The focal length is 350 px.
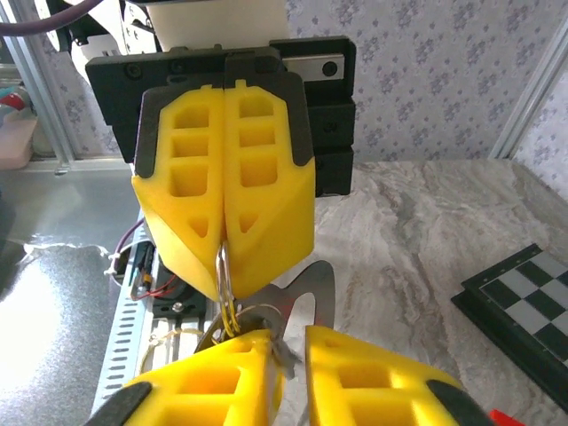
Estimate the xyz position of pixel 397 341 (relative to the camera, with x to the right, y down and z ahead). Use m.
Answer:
(0.149, 0.170, 0.459)

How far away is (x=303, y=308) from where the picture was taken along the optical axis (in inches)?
19.17

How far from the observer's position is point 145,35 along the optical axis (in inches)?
9.35

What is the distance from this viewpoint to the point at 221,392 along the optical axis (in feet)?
0.240

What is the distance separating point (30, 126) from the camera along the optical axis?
748 mm

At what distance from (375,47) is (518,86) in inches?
14.60

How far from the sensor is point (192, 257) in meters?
0.086

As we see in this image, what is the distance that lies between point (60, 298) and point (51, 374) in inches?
4.24

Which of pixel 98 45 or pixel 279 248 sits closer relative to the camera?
pixel 279 248

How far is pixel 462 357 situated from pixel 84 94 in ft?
2.531

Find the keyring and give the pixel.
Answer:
[224, 271]

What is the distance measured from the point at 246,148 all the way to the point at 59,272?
0.527 metres

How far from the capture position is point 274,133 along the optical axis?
0.333ft

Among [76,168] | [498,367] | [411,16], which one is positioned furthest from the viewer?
[76,168]

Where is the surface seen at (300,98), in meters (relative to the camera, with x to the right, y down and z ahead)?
(0.005, -0.036, 0.109)

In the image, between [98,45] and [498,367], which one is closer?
[98,45]

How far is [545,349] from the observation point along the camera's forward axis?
418mm

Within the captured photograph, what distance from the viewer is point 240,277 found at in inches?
3.39
